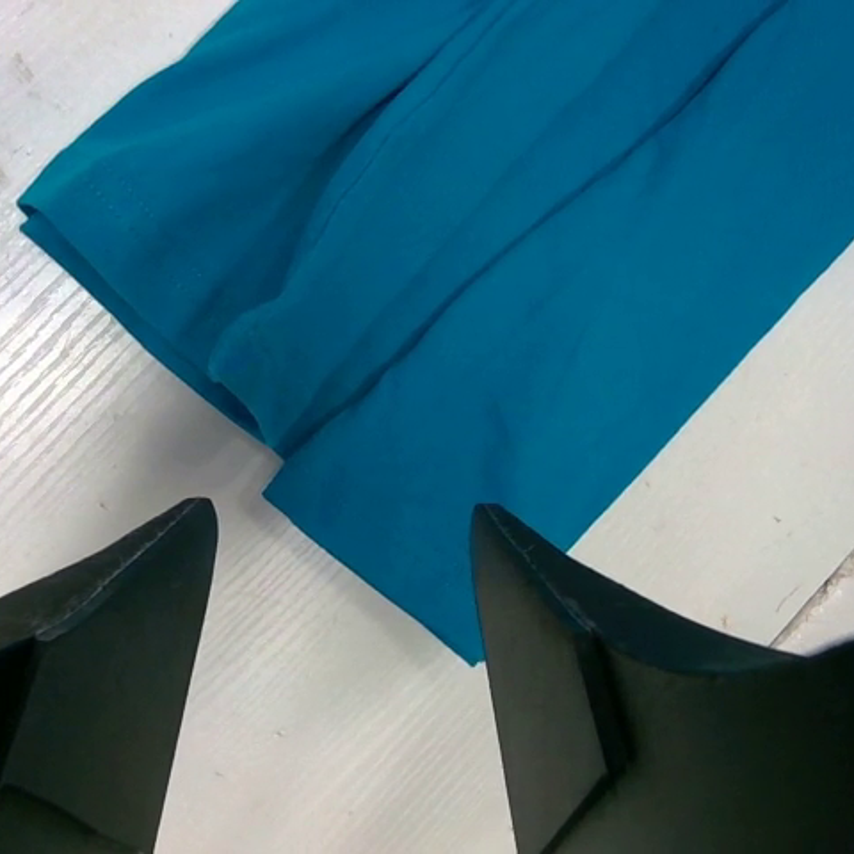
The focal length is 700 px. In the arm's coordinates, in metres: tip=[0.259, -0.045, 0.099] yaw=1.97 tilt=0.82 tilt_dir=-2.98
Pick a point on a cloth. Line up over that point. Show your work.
Cloth: pixel (456, 244)
Spot straight below the gripper: (291, 468)
Gap right in the image ~ 0.054 m
Gap up in the image ~ 0.073 m
Image right, in the arm's axes = (cos(yaw), sin(yaw)) = (cos(1.97), sin(1.97)) = (-0.389, 0.921)
Image up, in the arm's axes = (-sin(yaw), cos(yaw)) = (-0.921, -0.389)
Move = gap right * image right + gap up * image up = 0.054 * (-0.389, 0.921) + 0.073 * (-0.921, -0.389) = (-0.088, 0.021) m
Goal = tip + move = (0.259, -0.045) + (-0.088, 0.021) = (0.171, -0.024) m
Length of the move = sqrt((-0.088)**2 + 0.021**2) = 0.090 m
Lined up before the move (within 0.02 m)? 0.090 >= 0.02, so no
